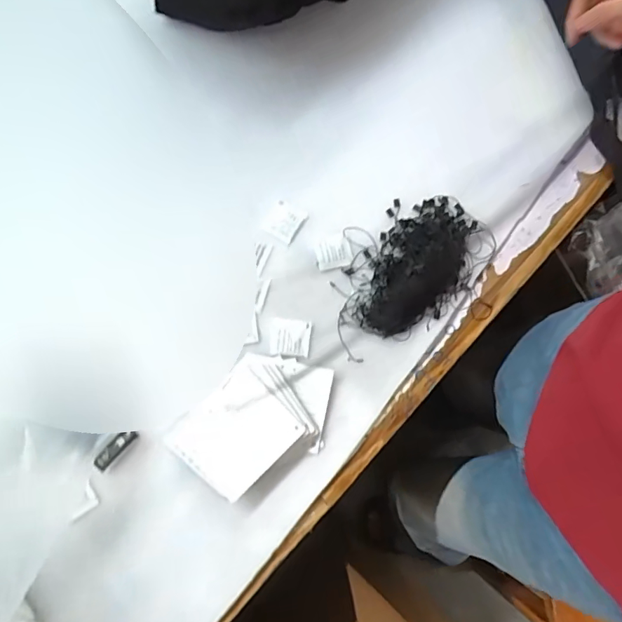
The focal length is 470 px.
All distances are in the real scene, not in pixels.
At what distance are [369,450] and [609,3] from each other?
19.01 inches

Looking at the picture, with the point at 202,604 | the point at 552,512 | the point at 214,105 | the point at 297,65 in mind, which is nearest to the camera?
the point at 552,512

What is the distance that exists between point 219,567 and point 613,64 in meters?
0.706

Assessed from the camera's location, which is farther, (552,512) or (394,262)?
(394,262)

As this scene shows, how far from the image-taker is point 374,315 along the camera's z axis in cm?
52.0

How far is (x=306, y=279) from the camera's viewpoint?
53.7 centimetres

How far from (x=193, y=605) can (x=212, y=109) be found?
63.1 cm

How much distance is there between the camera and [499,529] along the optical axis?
0.505 m

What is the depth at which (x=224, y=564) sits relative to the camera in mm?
490

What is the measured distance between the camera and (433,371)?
20.27 inches

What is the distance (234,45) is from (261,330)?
357 millimetres

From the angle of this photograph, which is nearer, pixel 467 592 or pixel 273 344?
pixel 273 344

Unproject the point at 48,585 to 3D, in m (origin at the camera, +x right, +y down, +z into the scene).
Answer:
(-0.265, 0.280, 0.494)

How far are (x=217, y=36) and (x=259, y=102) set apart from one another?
10.6 centimetres

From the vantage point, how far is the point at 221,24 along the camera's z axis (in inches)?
22.18

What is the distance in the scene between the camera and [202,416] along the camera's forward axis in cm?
51.5

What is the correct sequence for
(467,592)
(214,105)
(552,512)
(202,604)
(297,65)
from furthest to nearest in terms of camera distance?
(467,592)
(214,105)
(297,65)
(202,604)
(552,512)

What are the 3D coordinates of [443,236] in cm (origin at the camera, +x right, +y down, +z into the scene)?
(15.1, -8.4, 52.1)

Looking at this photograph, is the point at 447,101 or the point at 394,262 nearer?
the point at 394,262

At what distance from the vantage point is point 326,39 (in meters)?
0.608

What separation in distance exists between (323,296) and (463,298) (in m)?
0.159

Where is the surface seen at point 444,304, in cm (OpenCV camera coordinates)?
(15.1, -0.7, 51.5)

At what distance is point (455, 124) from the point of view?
2.339 ft
